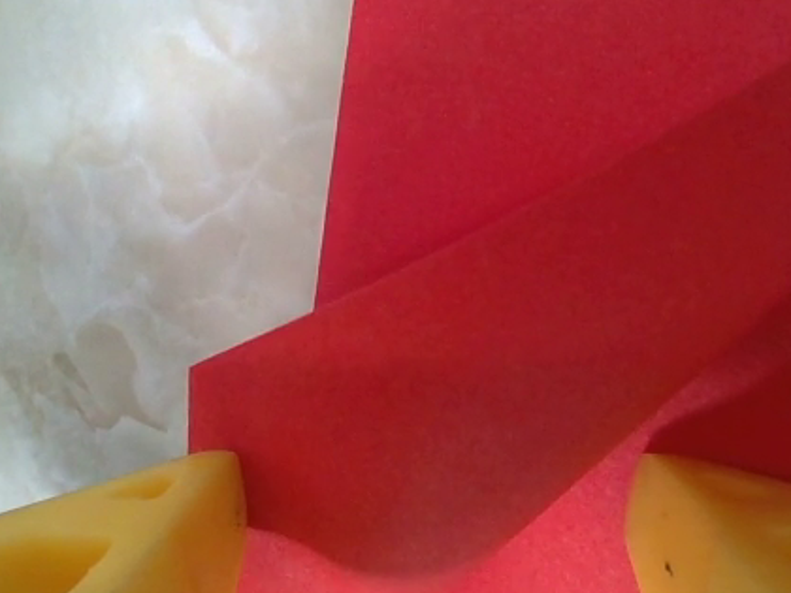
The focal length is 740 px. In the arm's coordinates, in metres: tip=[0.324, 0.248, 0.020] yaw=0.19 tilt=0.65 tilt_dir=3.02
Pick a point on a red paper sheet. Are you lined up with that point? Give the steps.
Red paper sheet: at (370, 388)
Going straight down, the gripper lands at: (444, 487)
Offset right in the picture ≈ -0.010 m
Offset up in the picture ≈ 0.011 m
Picture right, in the arm's axes = (cos(yaw), sin(yaw)) = (cos(0.19), sin(0.19)) = (0.982, 0.189)
Picture up, in the arm's axes = (-sin(yaw), cos(yaw)) = (-0.189, 0.982)
Move = offset right × picture right + offset up × picture up = -0.010 × (0.982, 0.189) + 0.011 × (-0.189, 0.982) = (-0.012, 0.009) m
Target = tip + move = (0.324, 0.248) + (-0.012, 0.009) = (0.312, 0.257) m
Length of the move = √((-0.012)² + 0.009²) = 0.015 m
Lined up (within 0.02 m)? 0.015 < 0.02, so yes
